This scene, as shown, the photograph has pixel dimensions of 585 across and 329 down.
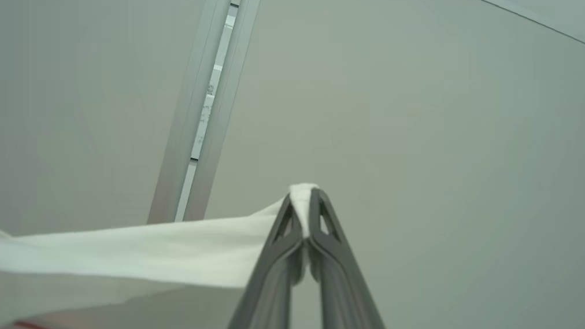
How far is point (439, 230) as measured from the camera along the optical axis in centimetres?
51.0

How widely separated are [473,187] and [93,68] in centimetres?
68.1

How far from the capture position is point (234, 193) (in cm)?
47.4

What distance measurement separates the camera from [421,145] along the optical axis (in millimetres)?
506

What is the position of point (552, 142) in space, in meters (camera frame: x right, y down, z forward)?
(0.501, -0.043, 0.529)

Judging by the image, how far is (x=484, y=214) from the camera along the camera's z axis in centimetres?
51.8

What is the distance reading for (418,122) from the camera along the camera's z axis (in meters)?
0.51

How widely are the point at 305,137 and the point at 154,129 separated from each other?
9.72 inches

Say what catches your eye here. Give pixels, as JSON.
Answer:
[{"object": "white sleeve", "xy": [117, 246]}]

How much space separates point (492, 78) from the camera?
517 millimetres

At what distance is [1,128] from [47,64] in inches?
4.77

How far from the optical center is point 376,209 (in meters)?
0.50

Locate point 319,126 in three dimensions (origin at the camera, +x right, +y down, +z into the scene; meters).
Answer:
(0.047, -0.065, 0.489)

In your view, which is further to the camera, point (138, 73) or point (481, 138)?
point (481, 138)

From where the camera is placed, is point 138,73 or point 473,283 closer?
point 138,73

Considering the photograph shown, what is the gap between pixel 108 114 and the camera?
45.4cm

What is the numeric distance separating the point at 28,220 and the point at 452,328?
0.75 m
